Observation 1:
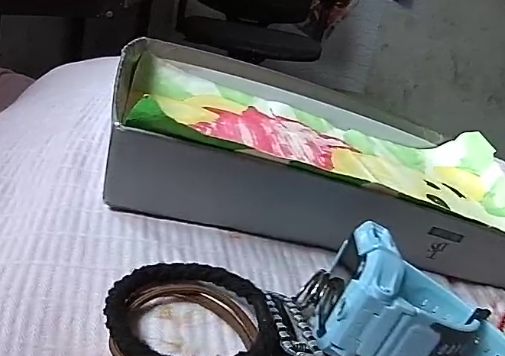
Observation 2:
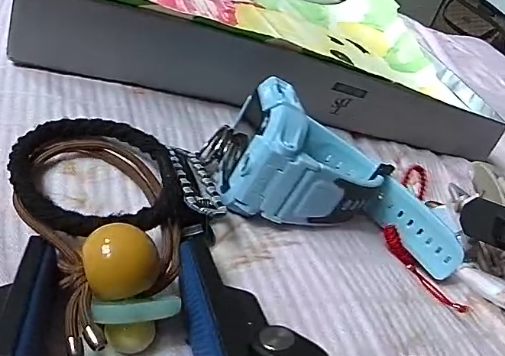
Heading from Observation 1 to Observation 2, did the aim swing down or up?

down

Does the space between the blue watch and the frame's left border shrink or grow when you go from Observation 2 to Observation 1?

grow

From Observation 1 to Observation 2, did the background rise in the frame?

yes

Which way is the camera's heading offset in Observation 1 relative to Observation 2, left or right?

left

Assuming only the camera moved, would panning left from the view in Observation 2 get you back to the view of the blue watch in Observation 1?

yes

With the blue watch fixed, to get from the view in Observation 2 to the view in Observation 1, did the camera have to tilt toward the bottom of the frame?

no

